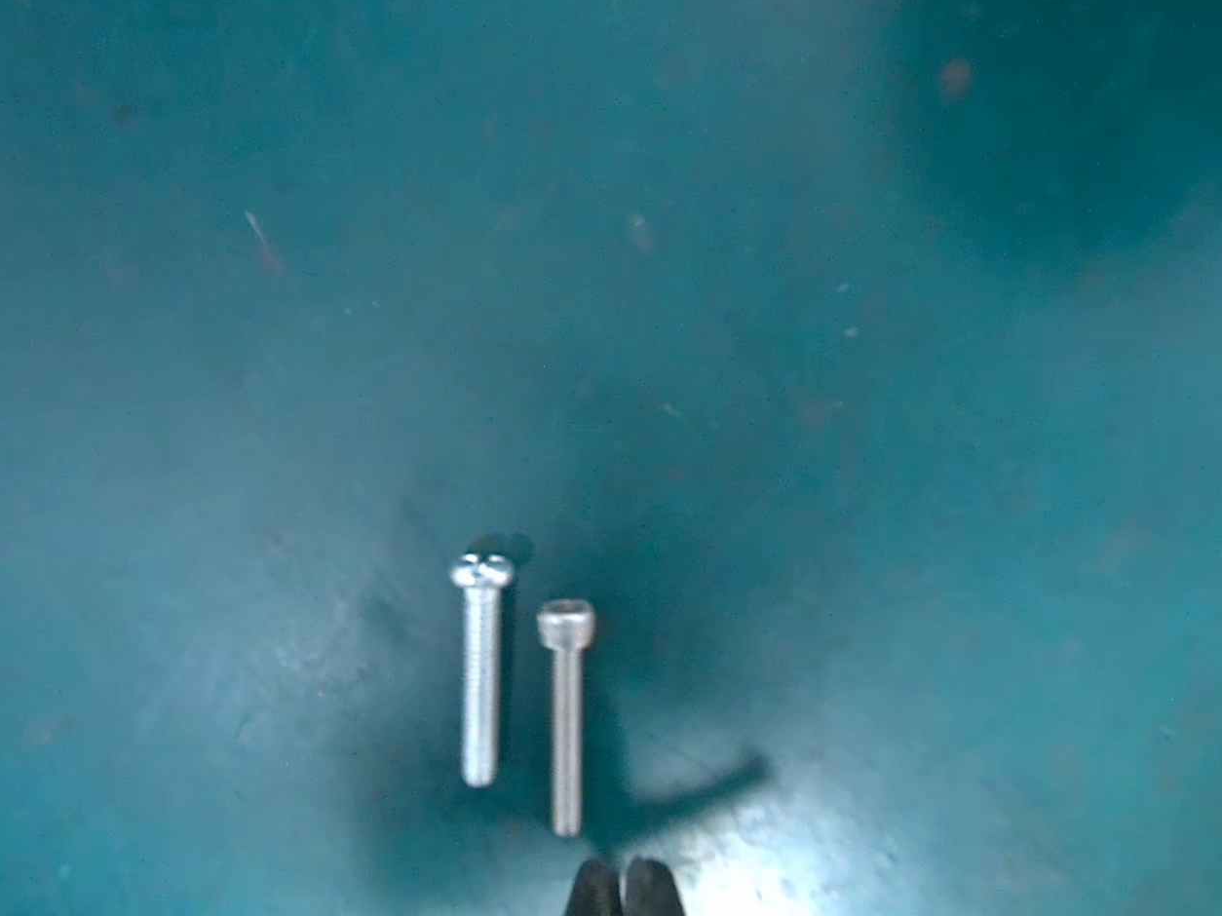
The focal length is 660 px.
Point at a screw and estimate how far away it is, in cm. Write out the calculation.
Location: (484, 576)
Opposite edges: (482, 555), (482, 786)
Size in pixels = 786 - 555 = 231 px
True size: about 3.4 cm
Depth = focal length * true size / size in pixels = 660 * 3.4 / 231 = 9.7 cm
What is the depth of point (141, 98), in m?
0.09
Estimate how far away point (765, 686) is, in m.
0.10
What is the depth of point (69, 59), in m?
0.09
